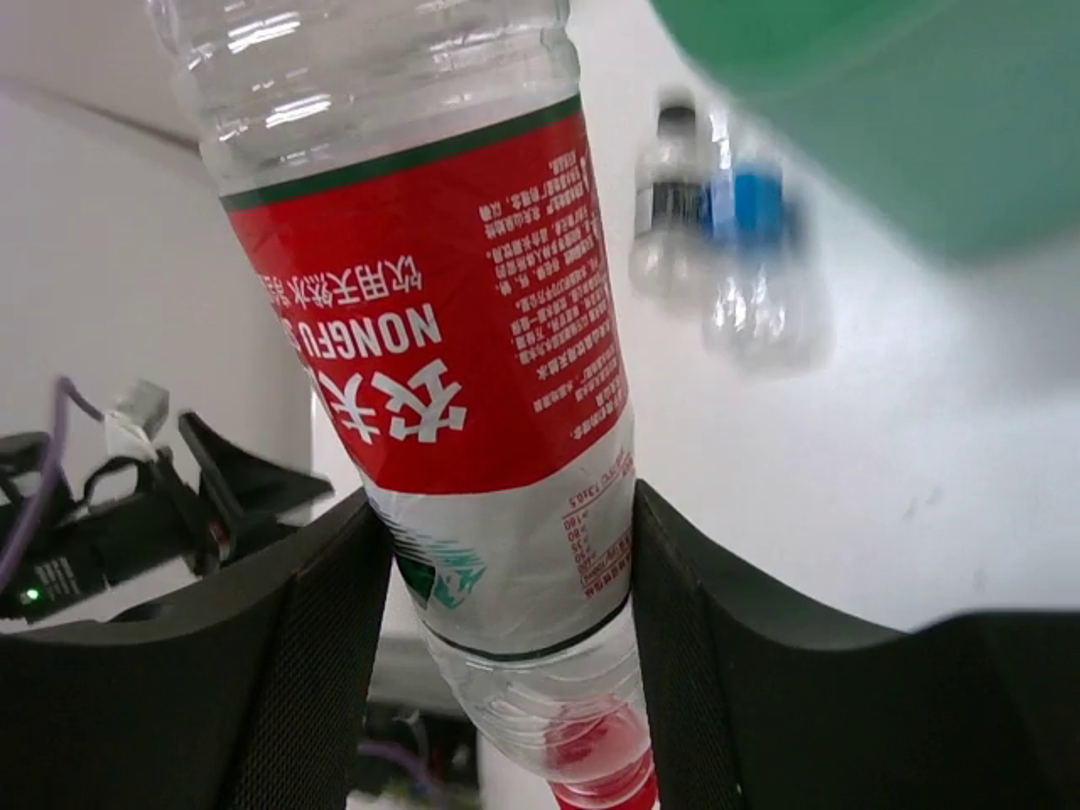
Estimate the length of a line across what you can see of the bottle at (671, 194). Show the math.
True span ≈ 17.1 cm
Edges: (666, 307), (677, 93)
Span in the image = √((677 - 666)² + (307 - 93)²) = 214 px
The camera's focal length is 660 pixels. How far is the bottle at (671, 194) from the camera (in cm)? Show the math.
Depth = focal length × true span / span in the image = 660 × 17.1 / 214 = 52.7 cm
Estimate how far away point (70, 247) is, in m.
0.822
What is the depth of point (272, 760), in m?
0.081
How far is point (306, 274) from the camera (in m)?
0.085
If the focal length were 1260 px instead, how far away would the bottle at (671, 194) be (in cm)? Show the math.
Depth = focal length × true span / span in the image = 1260 × 17.1 / 214 = 100.7 cm
